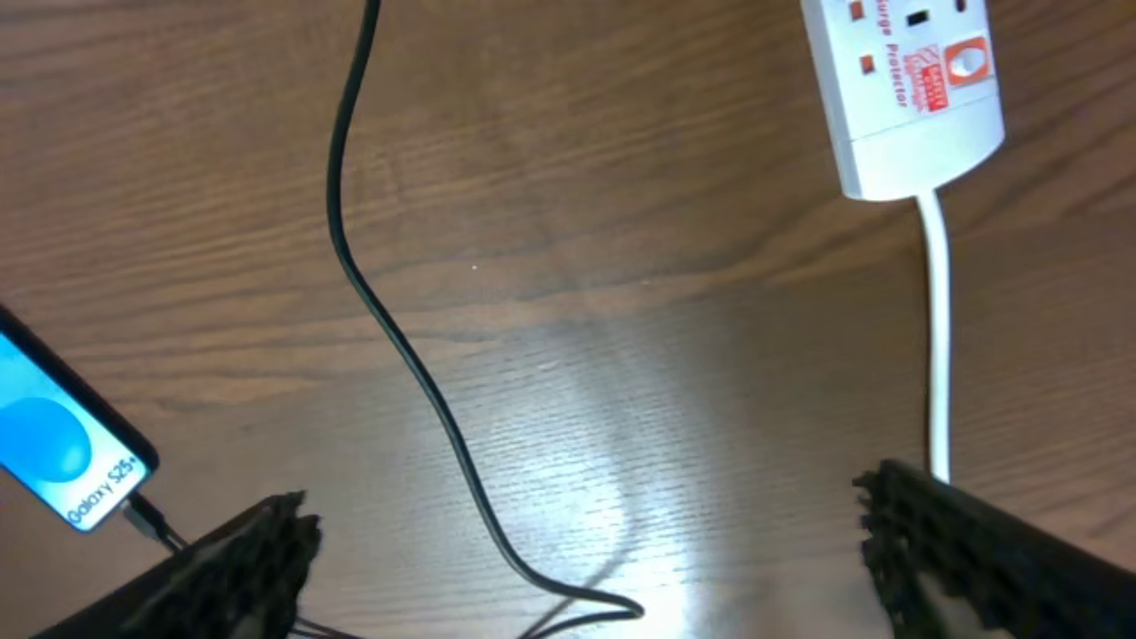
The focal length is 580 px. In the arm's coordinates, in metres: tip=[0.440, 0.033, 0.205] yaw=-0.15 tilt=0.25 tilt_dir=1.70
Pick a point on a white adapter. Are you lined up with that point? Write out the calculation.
White adapter: pixel (900, 50)
Where the gripper would land: (592, 306)
Offset right in the image ≈ 0.129 m
Offset up in the image ≈ 0.117 m
Image right, in the arm's axes = (cos(yaw), sin(yaw)) = (cos(-0.15), sin(-0.15)) = (0.989, -0.149)
Image up, in the arm's axes = (-sin(yaw), cos(yaw)) = (0.149, 0.989)
Move = offset right × image right + offset up × image up = 0.129 × (0.989, -0.149) + 0.117 × (0.149, 0.989) = (0.145, 0.096) m
New position = tip + move = (0.440, 0.033) + (0.145, 0.096) = (0.585, 0.129) m
Distance to move = √(0.145² + 0.096²) = 0.174 m
Lined up (within 0.02 m)? 0.174 ≥ 0.02, so no
